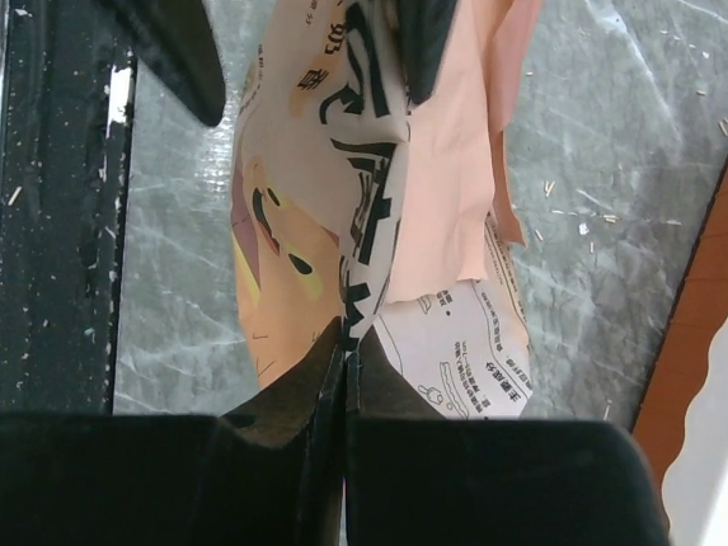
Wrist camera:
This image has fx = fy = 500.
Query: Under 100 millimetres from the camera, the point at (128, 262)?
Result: No
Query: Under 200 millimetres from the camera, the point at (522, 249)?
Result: No
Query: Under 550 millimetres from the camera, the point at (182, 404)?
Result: Yes
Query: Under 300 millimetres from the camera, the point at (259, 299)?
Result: Yes
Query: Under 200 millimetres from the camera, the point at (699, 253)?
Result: No
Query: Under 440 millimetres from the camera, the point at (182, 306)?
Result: Yes
